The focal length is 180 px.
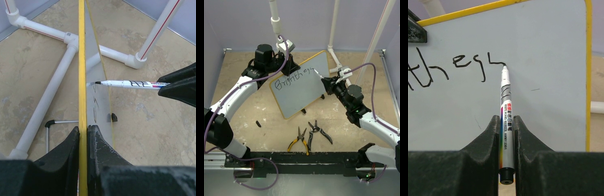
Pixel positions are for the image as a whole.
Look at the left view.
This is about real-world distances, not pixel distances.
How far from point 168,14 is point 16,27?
420mm

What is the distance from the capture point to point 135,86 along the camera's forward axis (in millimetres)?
222

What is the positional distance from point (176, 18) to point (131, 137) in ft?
1.629

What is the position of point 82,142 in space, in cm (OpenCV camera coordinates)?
(-1.0, 3.0, 11.8)

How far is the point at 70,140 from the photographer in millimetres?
104

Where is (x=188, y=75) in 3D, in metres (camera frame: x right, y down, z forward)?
(0.113, -0.028, 0.219)

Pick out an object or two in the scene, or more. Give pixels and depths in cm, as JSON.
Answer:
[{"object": "marker", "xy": [129, 84], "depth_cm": 22.1}, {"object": "whiteboard", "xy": [82, 61], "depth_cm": 15.9}]

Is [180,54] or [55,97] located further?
[180,54]

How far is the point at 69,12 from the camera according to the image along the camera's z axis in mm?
582

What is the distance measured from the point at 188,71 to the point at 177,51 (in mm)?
432

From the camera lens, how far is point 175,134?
1.513ft

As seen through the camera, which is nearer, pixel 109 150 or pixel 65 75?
pixel 109 150

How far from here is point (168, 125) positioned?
1.537 feet

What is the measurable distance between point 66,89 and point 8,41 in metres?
0.221

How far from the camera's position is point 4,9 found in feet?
1.580

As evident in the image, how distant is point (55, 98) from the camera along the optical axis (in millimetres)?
441

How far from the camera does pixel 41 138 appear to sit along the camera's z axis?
39.4 centimetres

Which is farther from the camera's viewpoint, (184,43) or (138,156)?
(184,43)
